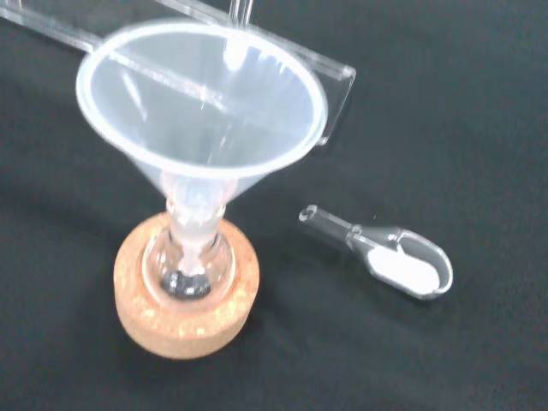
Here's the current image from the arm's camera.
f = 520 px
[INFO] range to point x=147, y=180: 35.0 cm.
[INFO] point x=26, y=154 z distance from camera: 34.0 cm.
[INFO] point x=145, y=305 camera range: 26.9 cm.
